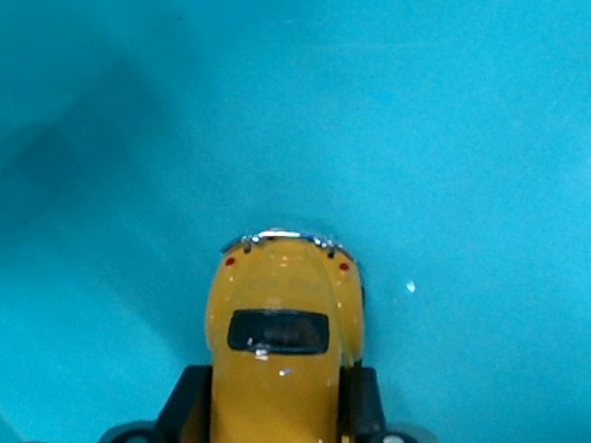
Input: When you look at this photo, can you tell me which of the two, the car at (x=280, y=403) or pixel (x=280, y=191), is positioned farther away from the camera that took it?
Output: pixel (x=280, y=191)
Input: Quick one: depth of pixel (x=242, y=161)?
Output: 173 millimeters
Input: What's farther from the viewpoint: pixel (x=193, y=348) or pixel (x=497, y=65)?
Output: pixel (x=193, y=348)
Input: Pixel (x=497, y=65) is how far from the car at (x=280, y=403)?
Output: 109 millimeters
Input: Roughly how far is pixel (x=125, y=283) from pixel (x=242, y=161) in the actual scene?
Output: 59 millimeters
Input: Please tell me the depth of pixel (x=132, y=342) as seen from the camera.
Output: 195 millimeters
